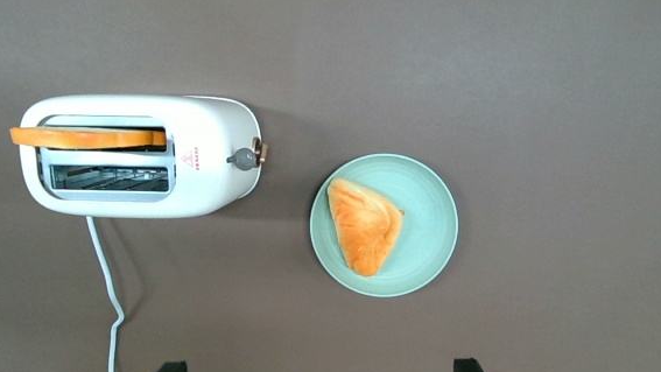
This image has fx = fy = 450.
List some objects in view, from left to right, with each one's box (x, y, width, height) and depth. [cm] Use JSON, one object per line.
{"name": "bread slice", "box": [10, 127, 157, 22], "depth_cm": 40.3}
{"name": "white toaster", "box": [19, 94, 248, 124], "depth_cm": 46.9}
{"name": "light green plate", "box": [310, 154, 148, 143], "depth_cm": 62.9}
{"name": "bread slice", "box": [328, 177, 75, 99], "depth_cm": 58.7}

